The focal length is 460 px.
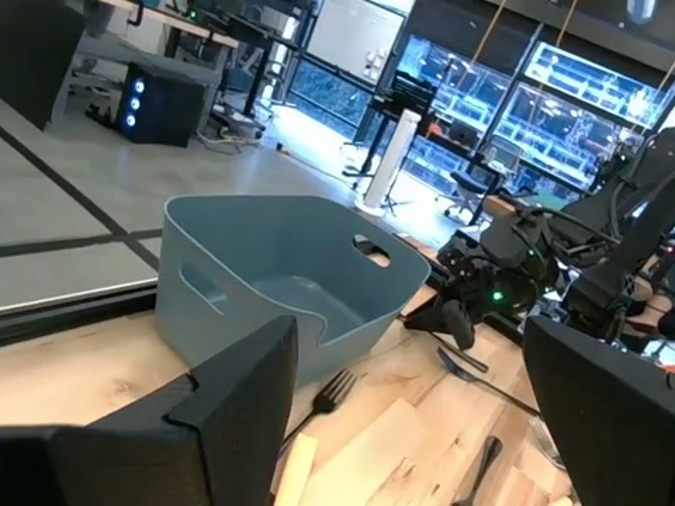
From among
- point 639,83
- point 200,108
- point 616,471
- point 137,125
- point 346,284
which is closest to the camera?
point 616,471

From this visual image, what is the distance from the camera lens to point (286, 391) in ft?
0.314

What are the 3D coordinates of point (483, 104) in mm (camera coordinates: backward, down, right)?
(-4048, -1346, 1323)

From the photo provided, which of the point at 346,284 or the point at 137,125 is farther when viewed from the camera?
the point at 137,125

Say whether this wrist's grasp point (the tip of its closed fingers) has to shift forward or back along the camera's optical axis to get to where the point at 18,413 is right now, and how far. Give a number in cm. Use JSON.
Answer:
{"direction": "forward", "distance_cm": 20.0}

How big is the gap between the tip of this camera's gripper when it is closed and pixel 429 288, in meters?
0.671

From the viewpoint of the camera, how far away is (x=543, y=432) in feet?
1.704

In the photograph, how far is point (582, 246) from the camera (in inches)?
20.77

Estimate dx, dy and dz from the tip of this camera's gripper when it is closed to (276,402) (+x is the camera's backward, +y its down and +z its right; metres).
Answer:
(0.019, 0.009, -0.030)

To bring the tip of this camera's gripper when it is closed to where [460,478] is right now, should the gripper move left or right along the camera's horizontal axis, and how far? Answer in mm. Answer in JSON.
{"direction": "right", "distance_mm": 94}

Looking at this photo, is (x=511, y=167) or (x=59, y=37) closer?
(x=59, y=37)

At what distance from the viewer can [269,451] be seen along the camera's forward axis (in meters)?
0.086

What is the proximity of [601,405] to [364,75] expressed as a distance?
511.5 cm

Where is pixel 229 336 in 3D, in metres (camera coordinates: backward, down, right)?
(-0.355, 0.064, -0.082)

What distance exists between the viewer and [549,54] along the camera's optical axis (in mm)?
3763

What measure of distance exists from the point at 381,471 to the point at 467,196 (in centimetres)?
387.2

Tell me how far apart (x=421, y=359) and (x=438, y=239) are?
10.169 ft

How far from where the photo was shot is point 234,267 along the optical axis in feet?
1.653

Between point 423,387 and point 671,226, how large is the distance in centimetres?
42.2

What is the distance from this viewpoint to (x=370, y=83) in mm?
4790

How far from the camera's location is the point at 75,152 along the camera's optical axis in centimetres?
253.5

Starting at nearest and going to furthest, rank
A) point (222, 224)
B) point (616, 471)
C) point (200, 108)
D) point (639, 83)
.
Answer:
1. point (616, 471)
2. point (222, 224)
3. point (200, 108)
4. point (639, 83)

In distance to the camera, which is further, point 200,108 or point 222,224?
point 200,108

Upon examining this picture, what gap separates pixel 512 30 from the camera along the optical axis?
398.3 centimetres

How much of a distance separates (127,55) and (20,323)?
2.965 m

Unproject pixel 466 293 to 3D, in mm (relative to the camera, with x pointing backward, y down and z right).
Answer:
(-581, 52, 168)

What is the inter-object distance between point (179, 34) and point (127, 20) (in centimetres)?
78.6
